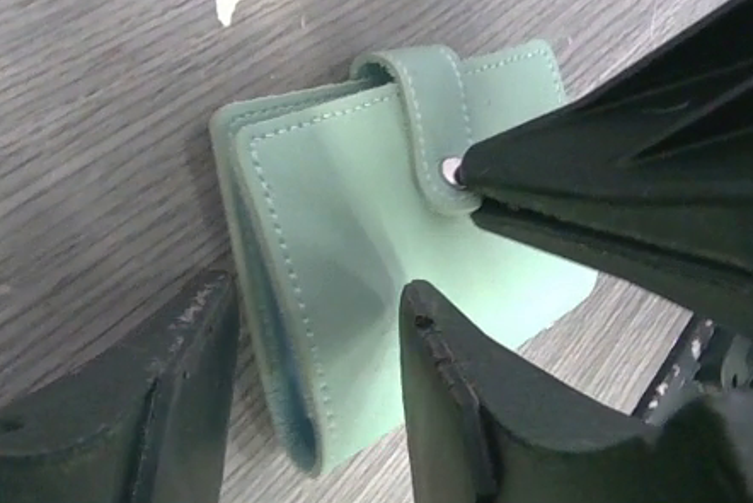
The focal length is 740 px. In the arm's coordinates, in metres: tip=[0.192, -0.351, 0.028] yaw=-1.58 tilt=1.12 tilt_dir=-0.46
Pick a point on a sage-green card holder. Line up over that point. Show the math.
Sage-green card holder: at (344, 202)
Where the gripper would land: (314, 294)
Offset right in the image ≈ 0.005 m
Offset up in the image ≈ 0.019 m
Image right, in the arm's axes = (cos(yaw), sin(yaw)) = (cos(-1.58), sin(-1.58)) = (-0.009, -1.000)
Image up, in the arm's axes = (-sin(yaw), cos(yaw)) = (1.000, -0.009)
Move = offset right · image right + offset up · image up = 0.005 · (-0.009, -1.000) + 0.019 · (1.000, -0.009) = (0.019, -0.005) m
Target = tip + move = (0.192, -0.351) + (0.019, -0.005) = (0.211, -0.356) m
Length of the move = √(0.019² + (-0.005)²) = 0.01965 m
Lined up to begin with (within 0.02 m)? 0.01965 < 0.02, so yes
